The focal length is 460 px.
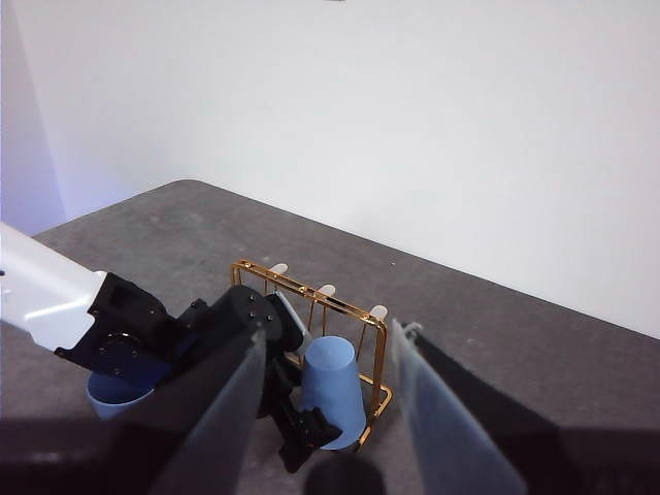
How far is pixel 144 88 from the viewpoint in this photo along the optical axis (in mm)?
1137

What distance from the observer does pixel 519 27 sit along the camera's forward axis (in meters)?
0.700

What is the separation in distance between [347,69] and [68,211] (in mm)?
1184

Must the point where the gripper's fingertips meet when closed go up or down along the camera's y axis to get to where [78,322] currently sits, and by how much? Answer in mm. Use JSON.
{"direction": "down", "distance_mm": 33}

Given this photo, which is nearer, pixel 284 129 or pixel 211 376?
pixel 211 376

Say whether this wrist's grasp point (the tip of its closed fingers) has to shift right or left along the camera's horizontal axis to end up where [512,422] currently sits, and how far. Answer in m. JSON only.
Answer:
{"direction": "right", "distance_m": 0.030}

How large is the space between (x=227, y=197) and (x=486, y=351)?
698 millimetres

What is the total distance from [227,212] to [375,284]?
403mm

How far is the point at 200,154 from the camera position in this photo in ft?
3.777

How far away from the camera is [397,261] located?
3.113 feet

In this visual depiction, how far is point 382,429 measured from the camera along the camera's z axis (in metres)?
0.605

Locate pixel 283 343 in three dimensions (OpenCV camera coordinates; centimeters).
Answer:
(-5.3, 9.4, 44.6)

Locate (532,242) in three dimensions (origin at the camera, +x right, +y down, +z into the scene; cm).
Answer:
(34.9, -0.6, 83.8)

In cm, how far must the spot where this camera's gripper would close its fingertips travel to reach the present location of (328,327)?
64.0

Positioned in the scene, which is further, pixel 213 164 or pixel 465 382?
pixel 213 164

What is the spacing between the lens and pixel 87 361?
37.6cm

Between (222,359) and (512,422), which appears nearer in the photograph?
(512,422)

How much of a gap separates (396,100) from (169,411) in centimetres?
83.2

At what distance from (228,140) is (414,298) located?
0.576 meters

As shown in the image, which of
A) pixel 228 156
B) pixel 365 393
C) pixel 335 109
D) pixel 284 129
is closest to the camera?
pixel 365 393

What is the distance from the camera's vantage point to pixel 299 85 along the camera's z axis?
0.932m

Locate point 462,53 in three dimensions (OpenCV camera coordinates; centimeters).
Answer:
(20.1, -31.3, 75.7)

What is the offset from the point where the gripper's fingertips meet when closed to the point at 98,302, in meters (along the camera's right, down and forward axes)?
(-0.184, 0.018, 0.225)

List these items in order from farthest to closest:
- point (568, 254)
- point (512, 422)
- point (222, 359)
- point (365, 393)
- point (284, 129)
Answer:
point (284, 129), point (568, 254), point (365, 393), point (222, 359), point (512, 422)

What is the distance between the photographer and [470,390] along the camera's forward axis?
93 millimetres

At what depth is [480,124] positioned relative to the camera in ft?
2.599

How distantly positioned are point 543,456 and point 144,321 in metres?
0.373
